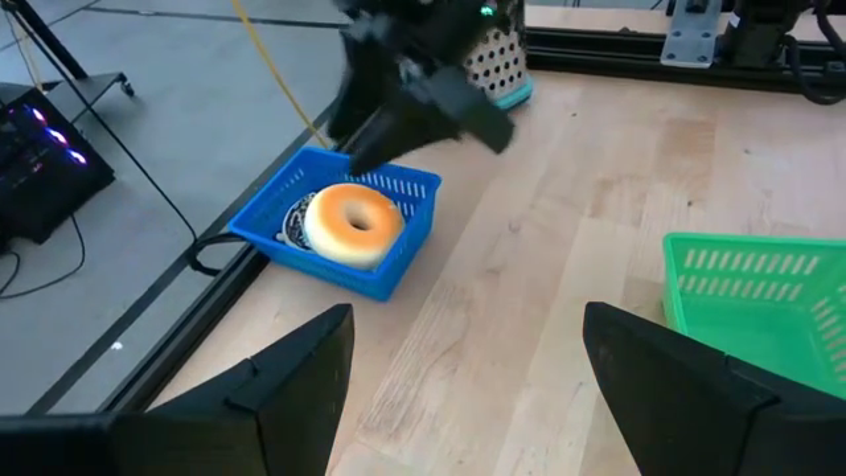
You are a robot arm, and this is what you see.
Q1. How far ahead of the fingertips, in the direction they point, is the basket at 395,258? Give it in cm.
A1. around 21 cm

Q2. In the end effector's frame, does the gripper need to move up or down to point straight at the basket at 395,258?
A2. down

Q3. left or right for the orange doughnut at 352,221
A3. left

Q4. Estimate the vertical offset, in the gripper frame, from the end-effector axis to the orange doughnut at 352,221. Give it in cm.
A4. down: 5 cm

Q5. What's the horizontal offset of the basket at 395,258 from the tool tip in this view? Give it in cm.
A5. left: 3 cm

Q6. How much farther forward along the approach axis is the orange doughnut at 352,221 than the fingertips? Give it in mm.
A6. around 238 mm

